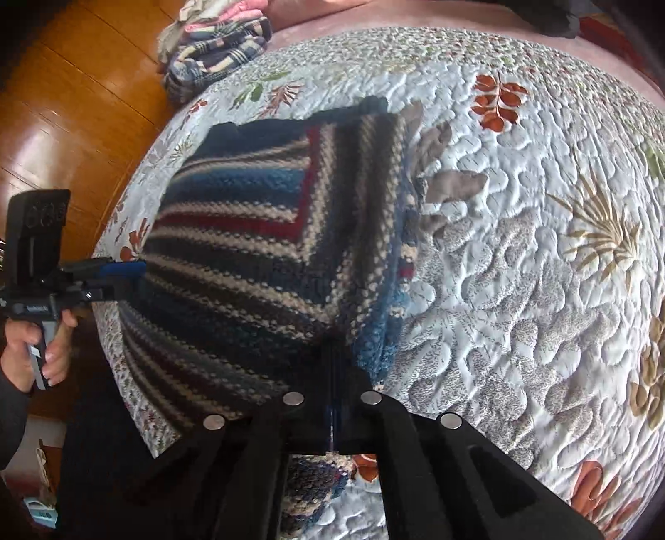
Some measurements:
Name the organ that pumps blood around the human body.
The heart
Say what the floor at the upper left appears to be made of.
Polished wood
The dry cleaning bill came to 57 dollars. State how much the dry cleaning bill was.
57 dollars
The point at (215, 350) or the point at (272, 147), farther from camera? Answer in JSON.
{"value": "point at (272, 147)"}
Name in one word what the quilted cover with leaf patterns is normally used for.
Bedding
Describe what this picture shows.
A folded striped knit garment lies on a leaf-patterned quilted cover, with a black gripper in front, a hand holding a black device at the left, and a stack of folded cloth at the top.
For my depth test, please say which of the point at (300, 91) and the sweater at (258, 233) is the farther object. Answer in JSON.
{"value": "point at (300, 91)"}
